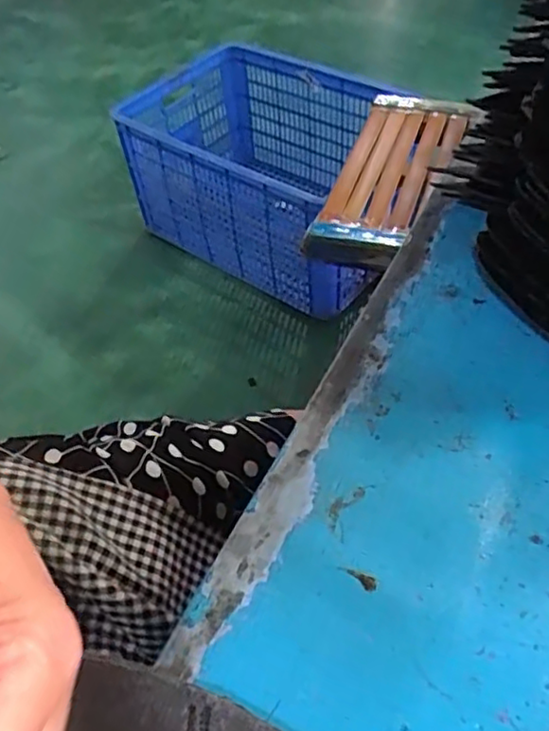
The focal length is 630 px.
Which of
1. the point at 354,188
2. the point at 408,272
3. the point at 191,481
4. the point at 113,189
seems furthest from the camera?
the point at 113,189

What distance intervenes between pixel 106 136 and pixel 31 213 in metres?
0.293

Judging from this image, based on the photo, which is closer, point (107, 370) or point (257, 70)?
point (107, 370)

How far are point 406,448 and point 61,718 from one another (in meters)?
0.163

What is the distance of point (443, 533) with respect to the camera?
246mm

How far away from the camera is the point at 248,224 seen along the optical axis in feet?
4.103

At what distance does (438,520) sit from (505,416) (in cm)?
5.9

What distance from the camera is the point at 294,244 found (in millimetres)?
1214

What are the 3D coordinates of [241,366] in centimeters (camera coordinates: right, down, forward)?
(-6.5, 0.2, 124.6)

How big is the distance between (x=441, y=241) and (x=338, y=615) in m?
0.210

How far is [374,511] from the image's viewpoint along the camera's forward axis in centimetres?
25.3

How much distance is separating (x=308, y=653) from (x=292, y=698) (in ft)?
0.050

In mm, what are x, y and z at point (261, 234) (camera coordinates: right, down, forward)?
(-26, -264, 1251)

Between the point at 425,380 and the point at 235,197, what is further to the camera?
the point at 235,197

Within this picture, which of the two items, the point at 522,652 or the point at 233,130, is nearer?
the point at 522,652

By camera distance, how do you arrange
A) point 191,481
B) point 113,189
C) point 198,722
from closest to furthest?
point 198,722, point 191,481, point 113,189

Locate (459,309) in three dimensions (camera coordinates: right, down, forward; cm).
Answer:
(9.4, -2.8, 31.9)

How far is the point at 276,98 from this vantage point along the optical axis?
1447mm

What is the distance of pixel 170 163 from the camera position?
1260 millimetres

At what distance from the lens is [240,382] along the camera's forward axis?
1231 mm

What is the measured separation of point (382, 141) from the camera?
983 millimetres

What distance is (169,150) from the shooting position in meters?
1.231

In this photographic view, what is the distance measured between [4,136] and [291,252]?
3.576 feet
